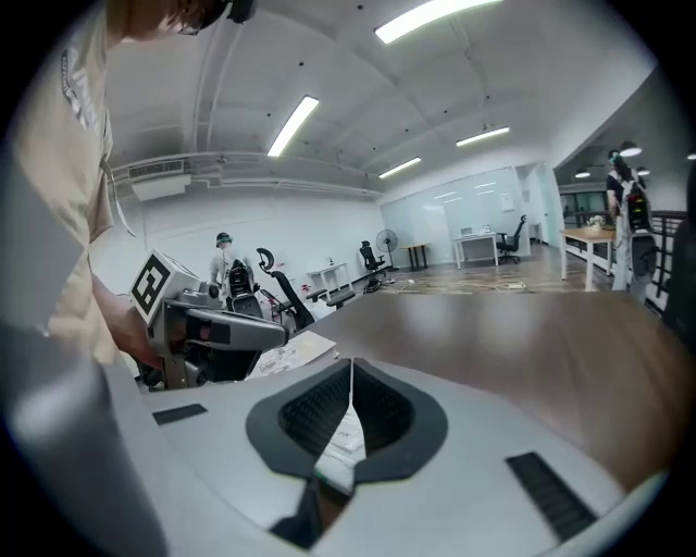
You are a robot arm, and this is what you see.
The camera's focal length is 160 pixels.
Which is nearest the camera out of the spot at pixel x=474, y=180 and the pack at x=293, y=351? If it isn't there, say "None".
The pack at x=293, y=351
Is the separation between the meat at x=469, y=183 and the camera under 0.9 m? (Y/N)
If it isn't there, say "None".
None
